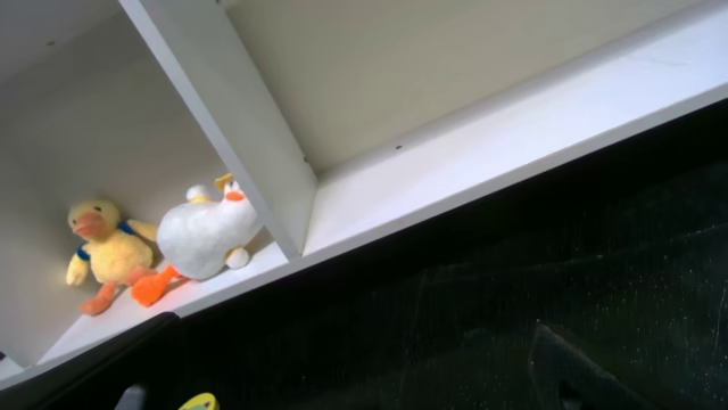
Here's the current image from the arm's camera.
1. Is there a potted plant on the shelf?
No, there is no potted plant on the shelf.
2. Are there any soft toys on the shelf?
Yes, there are soft toys on the shelf.
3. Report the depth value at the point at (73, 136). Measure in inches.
17.6 in
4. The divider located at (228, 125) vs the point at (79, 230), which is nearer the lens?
The divider located at (228, 125)
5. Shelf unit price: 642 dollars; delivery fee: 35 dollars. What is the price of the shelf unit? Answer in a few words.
642 dollars
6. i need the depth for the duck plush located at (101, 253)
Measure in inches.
17.8 in
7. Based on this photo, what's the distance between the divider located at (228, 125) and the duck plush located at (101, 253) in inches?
11.1 in
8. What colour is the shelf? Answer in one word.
White
